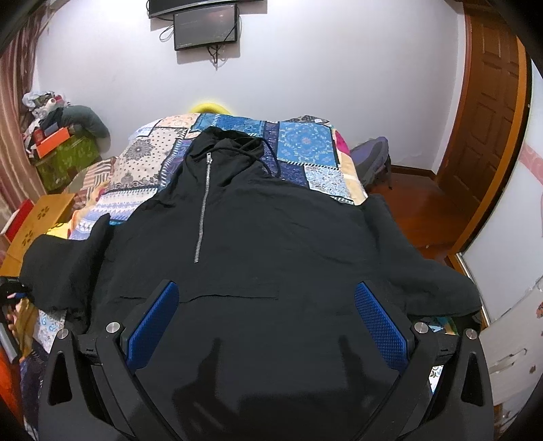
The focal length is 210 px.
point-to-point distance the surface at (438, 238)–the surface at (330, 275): 1366 mm
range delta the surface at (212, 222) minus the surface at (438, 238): -731 mm
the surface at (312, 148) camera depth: 625 mm
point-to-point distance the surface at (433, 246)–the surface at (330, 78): 1275 mm
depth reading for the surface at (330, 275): 217 mm
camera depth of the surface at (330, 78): 1082 mm
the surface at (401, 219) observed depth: 1157 mm
